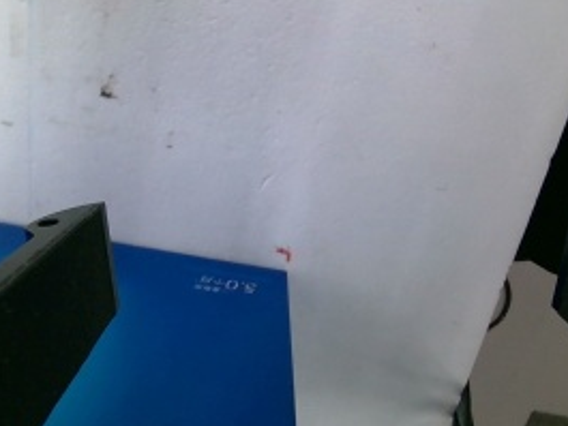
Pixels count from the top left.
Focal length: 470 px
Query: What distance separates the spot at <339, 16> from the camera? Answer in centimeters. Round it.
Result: approximately 24 cm
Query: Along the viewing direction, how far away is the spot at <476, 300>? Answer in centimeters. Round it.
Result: approximately 31 cm
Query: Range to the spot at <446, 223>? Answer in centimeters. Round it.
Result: approximately 29 cm
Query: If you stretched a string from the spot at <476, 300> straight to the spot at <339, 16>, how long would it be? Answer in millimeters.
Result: approximately 200 mm
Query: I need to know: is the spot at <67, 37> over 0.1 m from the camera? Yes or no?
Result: yes
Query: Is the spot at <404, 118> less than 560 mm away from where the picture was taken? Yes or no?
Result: yes
